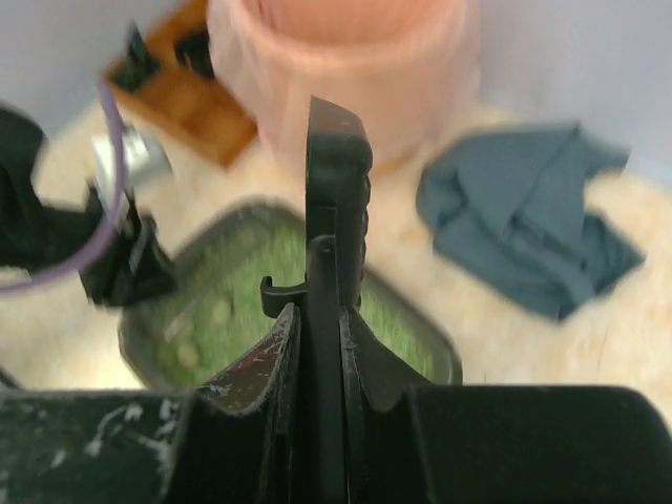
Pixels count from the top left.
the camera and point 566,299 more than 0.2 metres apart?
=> yes
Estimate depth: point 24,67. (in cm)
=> 62.0 centimetres
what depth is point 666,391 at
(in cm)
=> 47.6 centimetres
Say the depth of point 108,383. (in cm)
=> 50.7 centimetres
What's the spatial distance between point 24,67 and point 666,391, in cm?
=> 97.9 centimetres
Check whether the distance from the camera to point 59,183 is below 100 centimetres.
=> yes
